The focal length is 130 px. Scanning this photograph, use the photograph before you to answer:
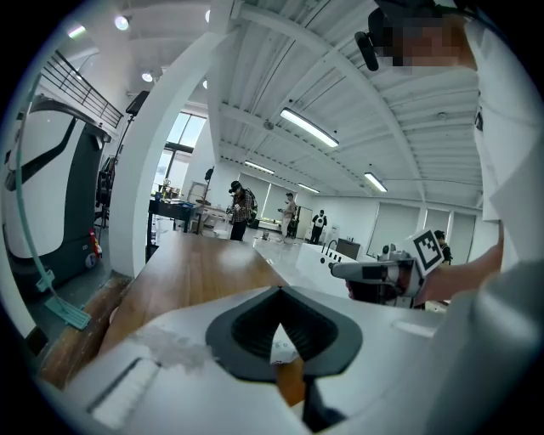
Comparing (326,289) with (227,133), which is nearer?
(326,289)

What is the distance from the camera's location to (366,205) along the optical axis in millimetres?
4169

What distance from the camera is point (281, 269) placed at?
7.973 ft

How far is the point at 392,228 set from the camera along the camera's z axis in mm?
3412

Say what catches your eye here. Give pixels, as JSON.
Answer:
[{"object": "pack", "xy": [286, 347]}]

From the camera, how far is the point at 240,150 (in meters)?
3.96

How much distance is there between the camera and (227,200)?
5471 mm

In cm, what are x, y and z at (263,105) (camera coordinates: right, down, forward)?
(-22.7, -213.1, 192.2)

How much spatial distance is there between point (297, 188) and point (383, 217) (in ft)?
11.23

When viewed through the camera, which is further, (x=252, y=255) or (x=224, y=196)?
(x=224, y=196)

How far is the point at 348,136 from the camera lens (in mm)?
2084

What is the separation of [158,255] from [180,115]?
25.206ft

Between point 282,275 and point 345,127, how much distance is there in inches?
116.44

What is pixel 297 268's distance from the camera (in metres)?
2.66

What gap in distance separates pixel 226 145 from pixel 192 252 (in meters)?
4.33

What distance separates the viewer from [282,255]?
10.780 ft

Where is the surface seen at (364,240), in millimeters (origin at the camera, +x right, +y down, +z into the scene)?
(3186, 711, 4067)
